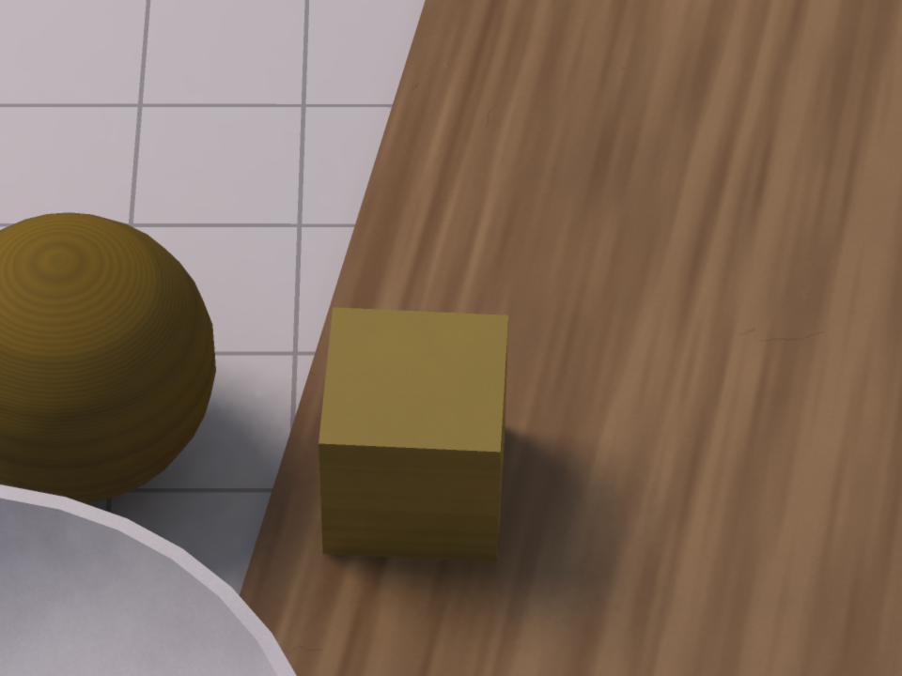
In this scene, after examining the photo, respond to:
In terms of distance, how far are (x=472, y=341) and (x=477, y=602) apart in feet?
0.17

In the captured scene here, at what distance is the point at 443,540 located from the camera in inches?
25.61

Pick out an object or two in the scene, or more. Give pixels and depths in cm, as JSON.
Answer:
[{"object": "ball", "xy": [97, 357], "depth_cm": 62.7}]

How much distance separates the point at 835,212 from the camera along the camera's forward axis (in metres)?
0.72

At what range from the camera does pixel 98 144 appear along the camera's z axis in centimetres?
73.2

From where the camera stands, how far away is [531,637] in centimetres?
64.3

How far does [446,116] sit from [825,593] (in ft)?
0.49

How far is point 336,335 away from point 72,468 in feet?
0.19

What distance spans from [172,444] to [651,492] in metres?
0.10

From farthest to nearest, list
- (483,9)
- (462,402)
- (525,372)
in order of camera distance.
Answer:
1. (483,9)
2. (525,372)
3. (462,402)

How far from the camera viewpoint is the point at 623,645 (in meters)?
0.64

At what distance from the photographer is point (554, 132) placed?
73.1 cm

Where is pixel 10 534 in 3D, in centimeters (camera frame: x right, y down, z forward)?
(-8.1, 3.6, 61.9)

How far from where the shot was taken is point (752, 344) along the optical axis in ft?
2.27

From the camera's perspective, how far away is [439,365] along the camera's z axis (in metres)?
0.64

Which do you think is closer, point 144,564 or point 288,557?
point 144,564

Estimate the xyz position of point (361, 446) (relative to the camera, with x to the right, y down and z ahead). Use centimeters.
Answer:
(-1.7, 2.0, 63.0)
